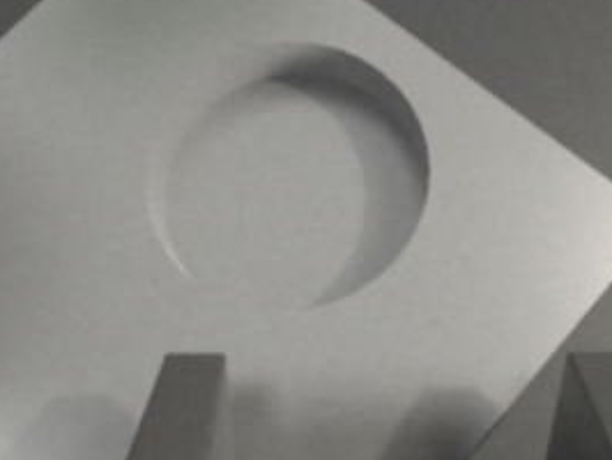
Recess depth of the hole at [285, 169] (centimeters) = 1.2 centimeters
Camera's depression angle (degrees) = 73 degrees
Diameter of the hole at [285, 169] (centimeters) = 5.0 centimeters
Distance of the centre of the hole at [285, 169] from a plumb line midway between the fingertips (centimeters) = 4.5 centimeters
